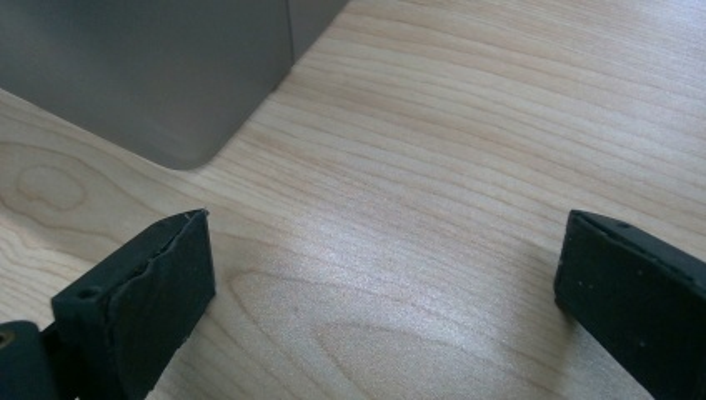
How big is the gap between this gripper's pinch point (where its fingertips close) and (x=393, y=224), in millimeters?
4

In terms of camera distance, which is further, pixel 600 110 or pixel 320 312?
pixel 600 110

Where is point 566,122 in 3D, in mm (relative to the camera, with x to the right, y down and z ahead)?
(78, -28, 131)

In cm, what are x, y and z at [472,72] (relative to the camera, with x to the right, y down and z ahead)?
(4.7, -5.0, 14.2)

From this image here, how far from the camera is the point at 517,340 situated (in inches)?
3.84

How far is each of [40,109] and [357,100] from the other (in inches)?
4.67

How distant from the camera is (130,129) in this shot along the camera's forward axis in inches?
4.27

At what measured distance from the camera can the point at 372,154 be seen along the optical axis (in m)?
0.125

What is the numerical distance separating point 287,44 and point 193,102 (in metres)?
0.045

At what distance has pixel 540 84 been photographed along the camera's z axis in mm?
139

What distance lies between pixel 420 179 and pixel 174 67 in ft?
0.261

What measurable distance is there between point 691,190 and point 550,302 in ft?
0.214

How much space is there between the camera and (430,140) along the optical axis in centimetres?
12.8

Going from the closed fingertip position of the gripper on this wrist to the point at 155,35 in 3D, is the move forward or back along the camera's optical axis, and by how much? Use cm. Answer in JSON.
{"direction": "back", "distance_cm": 2.7}

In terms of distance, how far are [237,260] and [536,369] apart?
0.088m

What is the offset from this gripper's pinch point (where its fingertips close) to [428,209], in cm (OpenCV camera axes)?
(1.6, -0.3, 0.3)

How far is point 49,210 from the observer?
0.383ft

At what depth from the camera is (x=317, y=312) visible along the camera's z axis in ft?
0.333

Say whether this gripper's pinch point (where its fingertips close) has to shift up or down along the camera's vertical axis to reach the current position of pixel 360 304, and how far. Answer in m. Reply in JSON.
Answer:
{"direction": "down", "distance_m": 0.023}

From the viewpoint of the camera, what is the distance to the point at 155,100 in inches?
3.78

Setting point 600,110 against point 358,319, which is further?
point 600,110

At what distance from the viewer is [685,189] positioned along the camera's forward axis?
118mm

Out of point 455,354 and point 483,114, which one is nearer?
point 455,354

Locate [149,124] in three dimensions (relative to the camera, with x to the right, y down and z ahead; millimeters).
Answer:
(-58, -21, 102)

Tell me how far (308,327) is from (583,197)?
96mm
